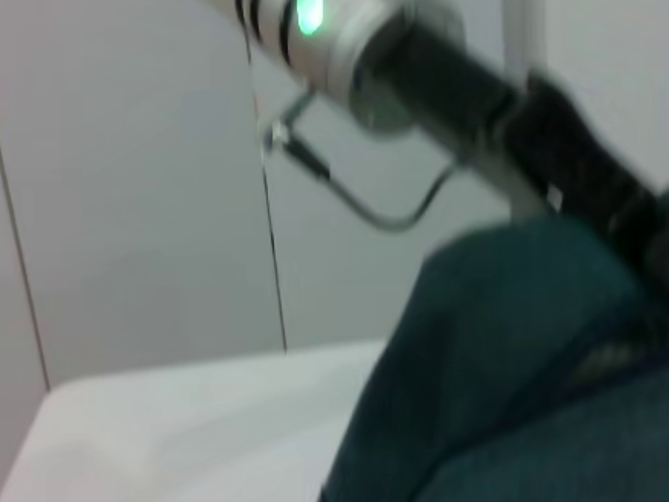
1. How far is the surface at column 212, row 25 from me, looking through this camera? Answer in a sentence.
The distance from the camera to the surface at column 212, row 25 is 4.1 feet.
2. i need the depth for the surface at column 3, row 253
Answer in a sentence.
The image puts the surface at column 3, row 253 at a depth of 4.4 feet.
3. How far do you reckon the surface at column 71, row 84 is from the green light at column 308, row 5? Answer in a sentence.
Taking depth into account, the surface at column 71, row 84 and the green light at column 308, row 5 are 3.0 feet apart.
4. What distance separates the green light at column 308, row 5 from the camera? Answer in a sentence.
The depth at the green light at column 308, row 5 is 1.3 feet.
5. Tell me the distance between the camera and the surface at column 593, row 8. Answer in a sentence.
The z-distance from the camera to the surface at column 593, row 8 is 3.4 feet.
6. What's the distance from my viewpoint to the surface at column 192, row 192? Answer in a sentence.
From the look of it, the surface at column 192, row 192 is 4.3 feet from the camera.
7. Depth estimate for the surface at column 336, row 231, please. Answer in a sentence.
Looking through the camera, the surface at column 336, row 231 is about 4.3 feet away.
